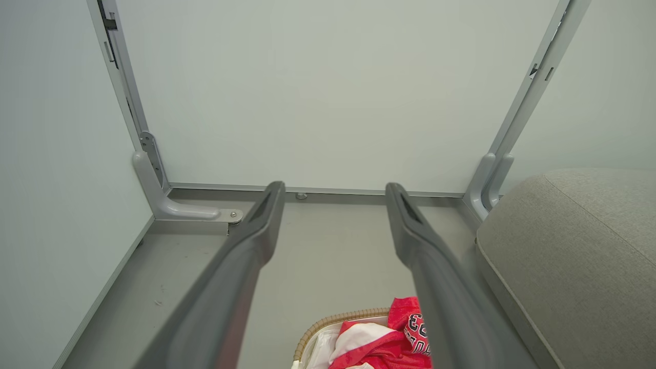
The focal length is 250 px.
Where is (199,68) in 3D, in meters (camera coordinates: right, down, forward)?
(-0.303, -0.294, 0.563)

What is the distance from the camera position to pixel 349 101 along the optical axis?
0.64m

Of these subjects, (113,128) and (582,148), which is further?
(582,148)

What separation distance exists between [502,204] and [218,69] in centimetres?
72.6

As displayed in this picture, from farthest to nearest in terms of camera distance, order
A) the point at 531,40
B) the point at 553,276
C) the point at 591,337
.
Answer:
the point at 531,40 > the point at 553,276 > the point at 591,337

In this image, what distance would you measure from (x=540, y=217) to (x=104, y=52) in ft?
2.83

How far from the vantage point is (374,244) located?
746 mm

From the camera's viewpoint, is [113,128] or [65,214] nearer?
[65,214]

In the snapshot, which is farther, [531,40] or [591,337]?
[531,40]

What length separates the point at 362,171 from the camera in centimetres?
77.1

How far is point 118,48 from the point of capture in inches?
20.23

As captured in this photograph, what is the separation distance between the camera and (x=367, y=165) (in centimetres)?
75.9

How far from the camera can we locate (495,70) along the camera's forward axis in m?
0.62

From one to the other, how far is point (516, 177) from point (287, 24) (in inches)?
33.42

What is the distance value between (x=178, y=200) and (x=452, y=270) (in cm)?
87.7

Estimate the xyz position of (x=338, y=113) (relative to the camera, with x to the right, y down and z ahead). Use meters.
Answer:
(0.024, -0.217, 0.655)

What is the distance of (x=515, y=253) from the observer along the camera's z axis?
501 millimetres

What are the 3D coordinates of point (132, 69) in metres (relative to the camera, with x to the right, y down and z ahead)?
(-0.456, -0.291, 0.549)

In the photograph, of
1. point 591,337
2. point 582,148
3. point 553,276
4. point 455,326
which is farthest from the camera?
point 582,148

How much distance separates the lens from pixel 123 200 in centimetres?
50.7

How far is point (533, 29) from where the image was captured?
564mm

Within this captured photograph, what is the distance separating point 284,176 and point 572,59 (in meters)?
0.84

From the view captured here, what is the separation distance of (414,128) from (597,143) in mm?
641
